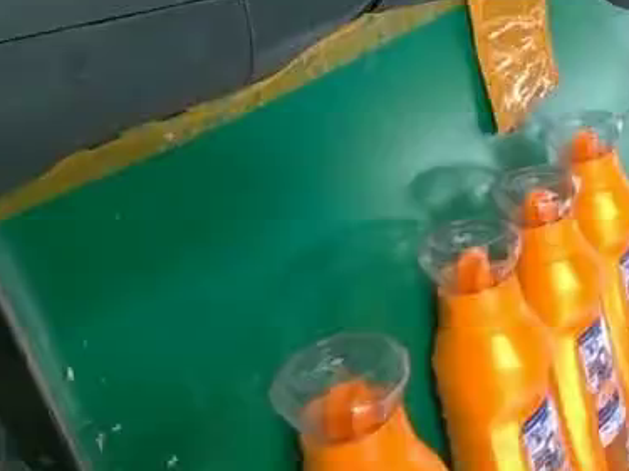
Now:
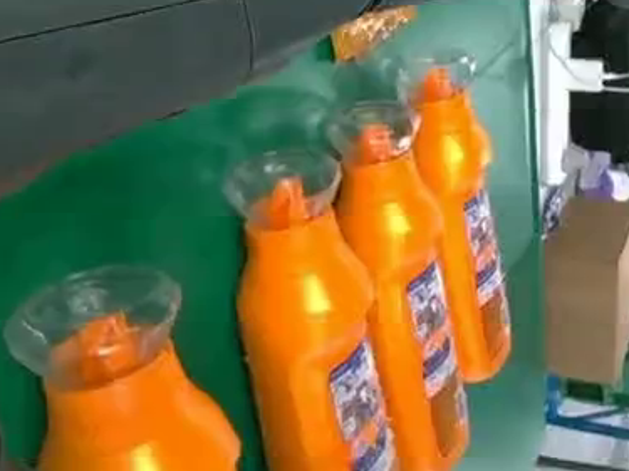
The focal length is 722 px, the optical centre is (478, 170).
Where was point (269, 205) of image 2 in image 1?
[460, 271]
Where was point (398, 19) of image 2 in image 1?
[545, 86]
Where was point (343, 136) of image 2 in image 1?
[510, 201]
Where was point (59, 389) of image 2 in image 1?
[315, 443]
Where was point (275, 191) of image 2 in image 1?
[465, 259]
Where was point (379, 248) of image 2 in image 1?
[552, 305]
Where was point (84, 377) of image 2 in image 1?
[336, 434]
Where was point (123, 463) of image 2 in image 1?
out of view
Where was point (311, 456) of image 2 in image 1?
out of view
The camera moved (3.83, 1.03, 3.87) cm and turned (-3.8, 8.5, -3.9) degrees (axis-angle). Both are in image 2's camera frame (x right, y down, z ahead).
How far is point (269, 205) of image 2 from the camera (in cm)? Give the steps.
Same point in image 1: (460, 271)
Lens distortion: small
Corrected for the turn = (460, 271) rotated by (3.8, -8.5, 3.9) degrees = (347, 219)
Parallax in x = 347 - 269 = 78 px
Pixels from centre = 347 - 478 = -131 px
Depth = (focal length × move right - pixels from centre × move ahead) / parallax = (722 × 3.83 - (-131) × 3.87) / 78 = (2765.26 - (-506.97)) / 78 = 3272.23 / 78 = 42.0 cm
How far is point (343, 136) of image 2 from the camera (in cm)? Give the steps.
Same point in image 1: (510, 201)
Lens distortion: small
Corrected for the turn = (510, 201) rotated by (3.8, -8.5, 3.9) degrees = (402, 152)
Parallax in x = 402 - 343 = 59 px
Pixels from centre = 402 - 478 = -76 px
Depth = (focal length × move right - pixels from centre × move ahead) / parallax = (722 × 3.83 - (-76) × 3.87) / 59 = (2765.26 - (-294.12)) / 59 = 3059.38 / 59 = 51.9 cm
